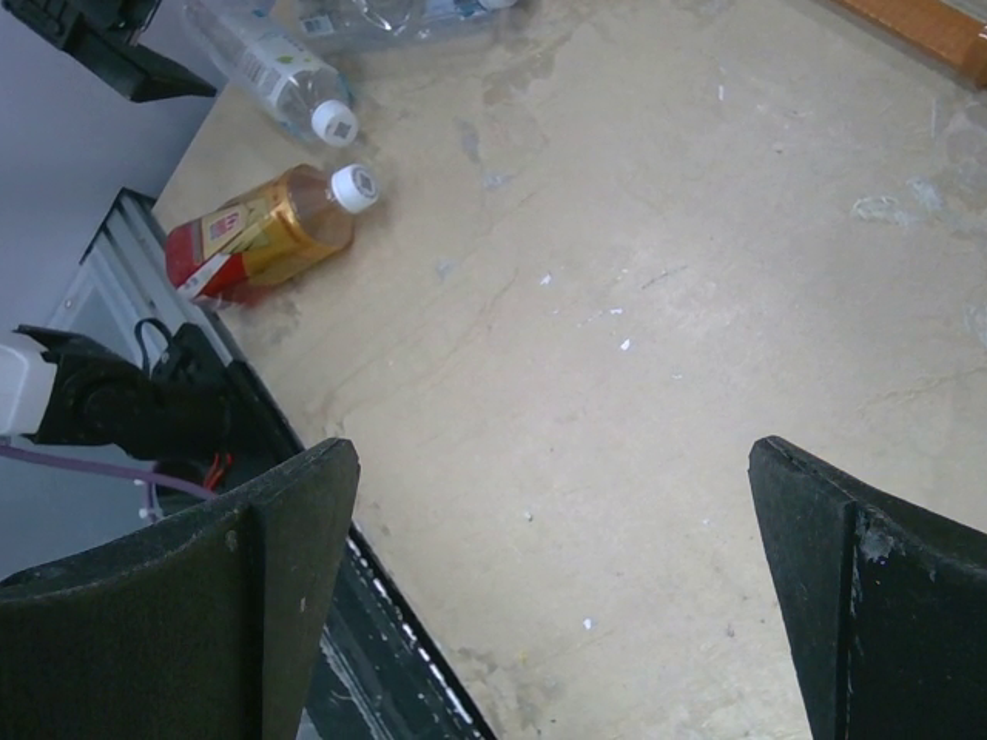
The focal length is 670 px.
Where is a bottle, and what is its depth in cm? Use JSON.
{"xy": [261, 57], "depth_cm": 49.2}
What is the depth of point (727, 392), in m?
0.366
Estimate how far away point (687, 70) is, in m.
0.398
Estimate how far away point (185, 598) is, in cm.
8.1
